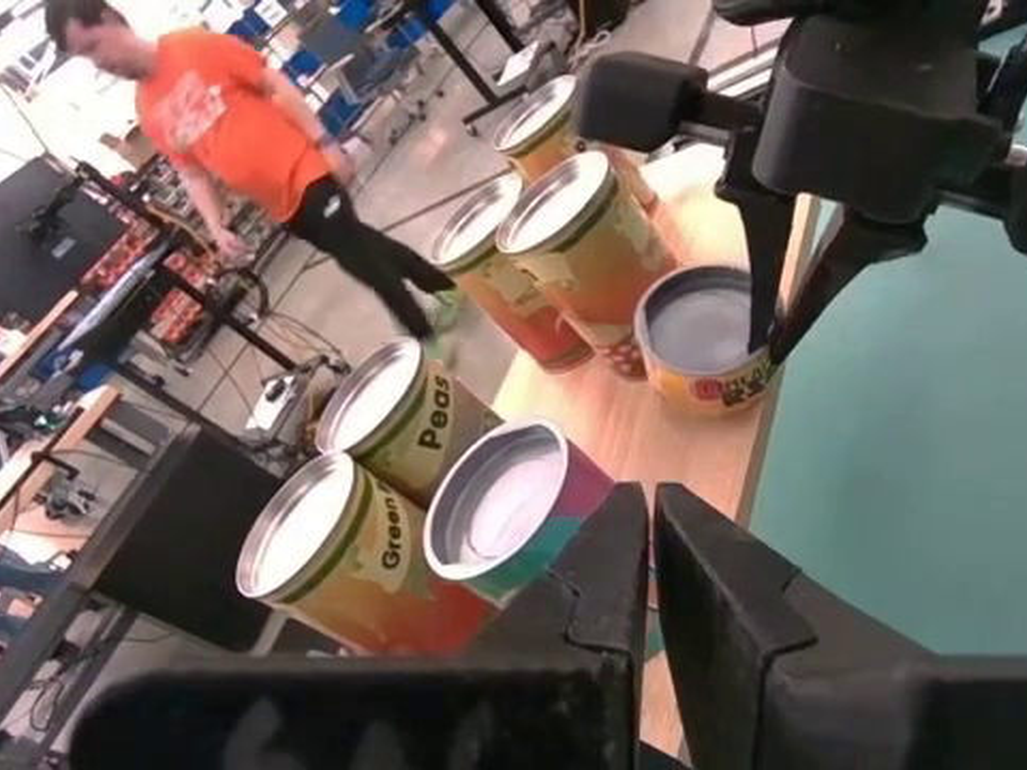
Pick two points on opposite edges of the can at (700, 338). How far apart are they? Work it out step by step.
Real size: about 6.7 cm
Edges: (682, 271), (721, 413)
Size in the image = sqrt((721 - 682)^2 + (413 - 271)^2) = 147 px
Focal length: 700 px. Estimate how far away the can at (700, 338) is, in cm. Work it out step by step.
Depth = focal length * real size / size in the image = 700 * 6.7 / 147 = 31.9 cm
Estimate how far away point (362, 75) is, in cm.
529.7
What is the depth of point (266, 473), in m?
2.471
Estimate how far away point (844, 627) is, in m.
0.062
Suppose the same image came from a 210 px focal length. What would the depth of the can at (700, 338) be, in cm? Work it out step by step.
Depth = focal length * real size / size in the image = 210 * 6.7 / 147 = 9.6 cm
